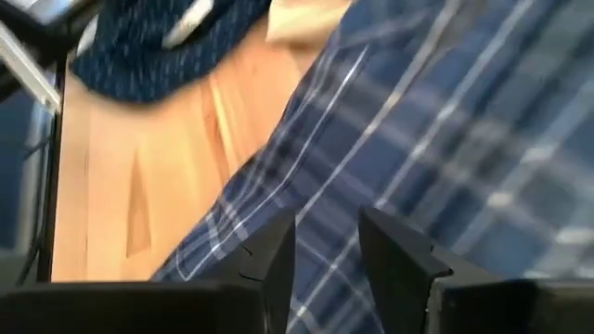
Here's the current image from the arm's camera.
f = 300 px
From the hand's current position, the navy garment at pixel (135, 70) is to the left.
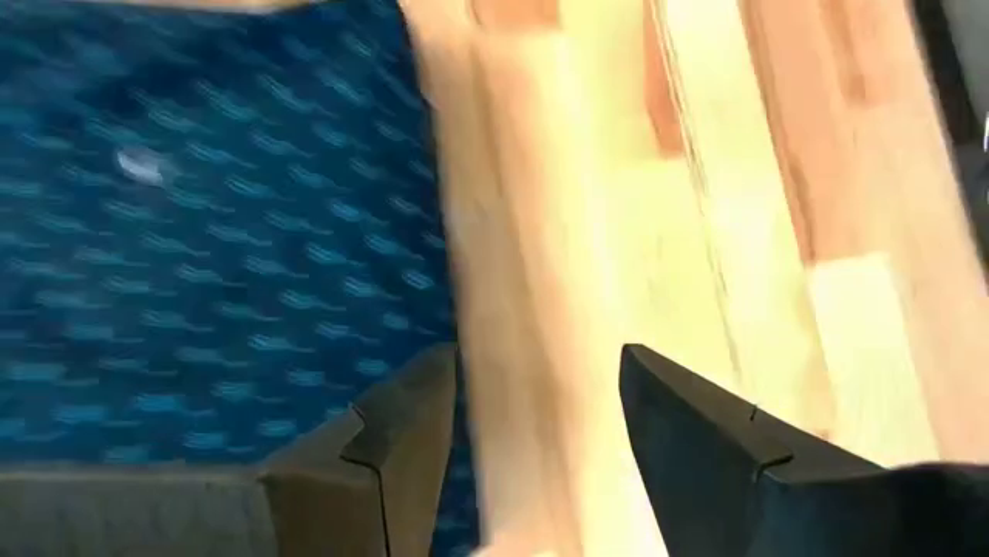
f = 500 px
From the hand's current position, the dark navy garment at pixel (224, 283) is to the left.
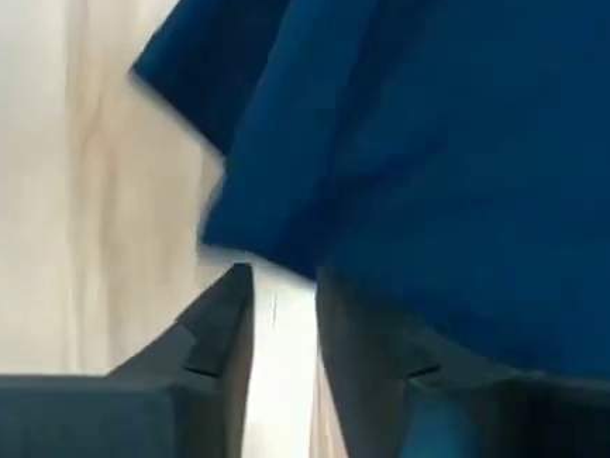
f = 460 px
From the hand's current position, the dark navy cloth at pixel (437, 96) is to the right.
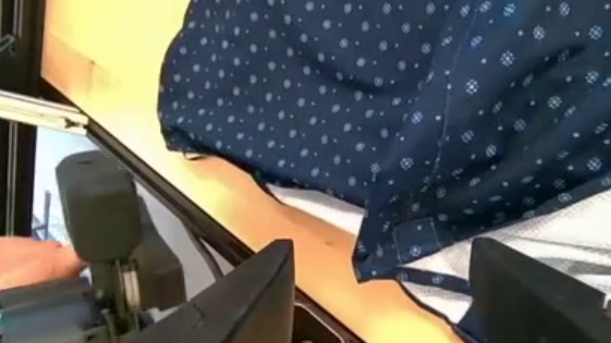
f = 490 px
From the hand's current position, the dark navy garment at pixel (451, 63) is to the right.
